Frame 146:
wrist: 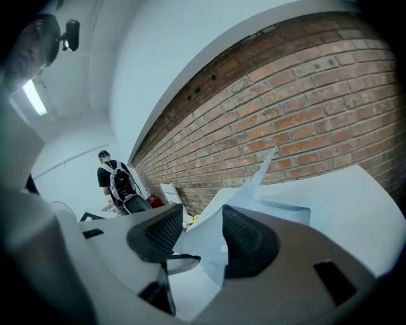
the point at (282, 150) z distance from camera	35 centimetres
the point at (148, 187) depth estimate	185 centimetres
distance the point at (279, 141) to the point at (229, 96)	31 centimetres
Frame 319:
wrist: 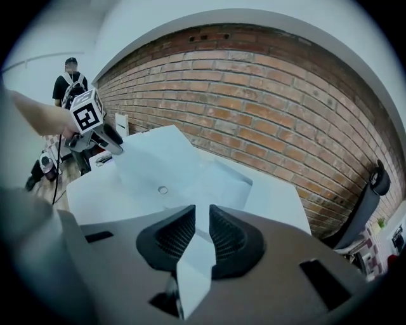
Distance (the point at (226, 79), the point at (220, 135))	27 centimetres
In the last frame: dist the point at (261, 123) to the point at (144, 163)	48 centimetres
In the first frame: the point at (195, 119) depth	56 centimetres
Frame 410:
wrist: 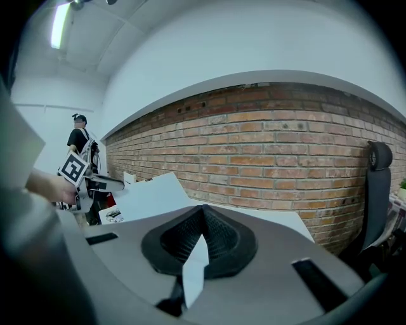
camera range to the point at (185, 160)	64 centimetres
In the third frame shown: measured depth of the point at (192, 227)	9 centimetres
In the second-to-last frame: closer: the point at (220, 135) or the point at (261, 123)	The point at (261, 123)
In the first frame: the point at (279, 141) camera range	35 centimetres
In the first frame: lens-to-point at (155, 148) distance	98 centimetres
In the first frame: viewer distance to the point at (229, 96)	40 centimetres
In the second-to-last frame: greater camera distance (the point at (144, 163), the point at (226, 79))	The point at (226, 79)
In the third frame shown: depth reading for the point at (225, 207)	52 centimetres
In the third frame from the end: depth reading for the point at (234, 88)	37 centimetres
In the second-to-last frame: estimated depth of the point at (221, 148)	50 centimetres
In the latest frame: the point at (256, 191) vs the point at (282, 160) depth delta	6 centimetres
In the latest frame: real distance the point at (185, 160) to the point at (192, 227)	57 centimetres
